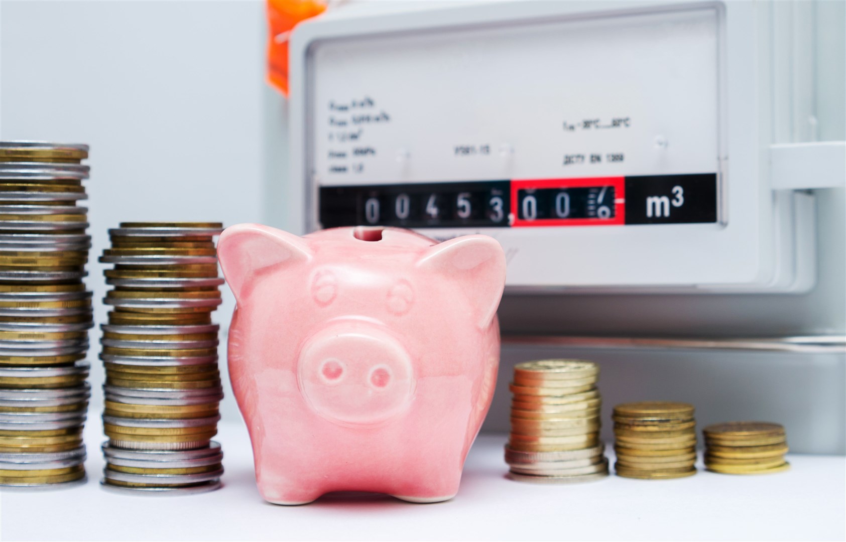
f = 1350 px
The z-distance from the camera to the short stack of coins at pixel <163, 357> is 28.3 centimetres.
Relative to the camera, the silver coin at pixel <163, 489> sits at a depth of 28.3 centimetres.
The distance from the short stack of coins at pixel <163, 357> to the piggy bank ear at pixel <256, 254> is 3.3 centimetres.
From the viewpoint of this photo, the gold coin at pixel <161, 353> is 28.3 centimetres away.
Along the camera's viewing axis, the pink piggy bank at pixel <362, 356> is 25.1 centimetres out.
